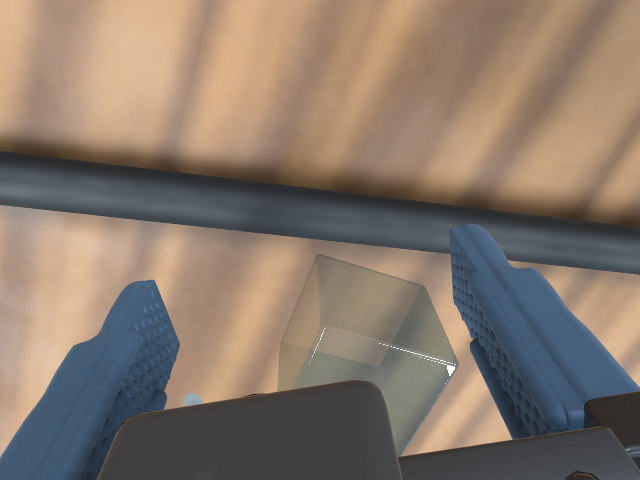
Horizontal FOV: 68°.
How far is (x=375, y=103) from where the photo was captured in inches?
7.95

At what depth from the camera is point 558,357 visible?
0.09 metres

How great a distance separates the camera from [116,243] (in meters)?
0.23

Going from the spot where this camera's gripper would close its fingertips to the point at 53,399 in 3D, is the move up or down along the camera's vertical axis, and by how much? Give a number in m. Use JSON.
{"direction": "down", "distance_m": 0.020}

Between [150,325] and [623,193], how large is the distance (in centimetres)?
21.7

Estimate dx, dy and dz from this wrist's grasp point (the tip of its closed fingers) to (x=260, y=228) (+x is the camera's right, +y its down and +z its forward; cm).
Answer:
(-2.1, -2.1, 4.7)

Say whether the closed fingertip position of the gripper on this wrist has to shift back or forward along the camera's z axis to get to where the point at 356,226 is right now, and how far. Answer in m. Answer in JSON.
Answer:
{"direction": "forward", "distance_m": 0.047}

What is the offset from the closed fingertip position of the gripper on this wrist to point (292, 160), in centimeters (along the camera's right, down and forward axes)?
(-0.8, -5.2, 5.4)

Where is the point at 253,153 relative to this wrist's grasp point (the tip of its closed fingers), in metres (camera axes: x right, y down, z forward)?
(-0.025, -0.054, 0.052)

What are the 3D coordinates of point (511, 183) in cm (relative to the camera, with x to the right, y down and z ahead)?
(8.9, -2.6, 22.1)

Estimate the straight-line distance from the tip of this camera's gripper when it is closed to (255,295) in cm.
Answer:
9.1

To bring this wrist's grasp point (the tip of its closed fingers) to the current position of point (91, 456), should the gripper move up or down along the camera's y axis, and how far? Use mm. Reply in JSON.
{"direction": "down", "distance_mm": 31}

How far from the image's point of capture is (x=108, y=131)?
0.665ft

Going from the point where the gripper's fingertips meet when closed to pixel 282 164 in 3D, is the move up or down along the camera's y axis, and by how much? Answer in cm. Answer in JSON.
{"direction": "up", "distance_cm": 5.0}

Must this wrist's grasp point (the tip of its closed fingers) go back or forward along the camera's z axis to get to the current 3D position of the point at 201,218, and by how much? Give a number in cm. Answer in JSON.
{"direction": "forward", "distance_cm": 4.3}

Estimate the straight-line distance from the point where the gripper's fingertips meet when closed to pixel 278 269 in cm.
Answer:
8.1

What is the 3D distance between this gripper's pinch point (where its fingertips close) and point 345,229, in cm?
5.3

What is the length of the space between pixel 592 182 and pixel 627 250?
0.113ft

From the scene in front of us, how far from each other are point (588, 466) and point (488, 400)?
239 millimetres

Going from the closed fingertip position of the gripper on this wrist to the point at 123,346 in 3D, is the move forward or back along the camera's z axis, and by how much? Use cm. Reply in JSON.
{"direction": "back", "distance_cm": 3.4}
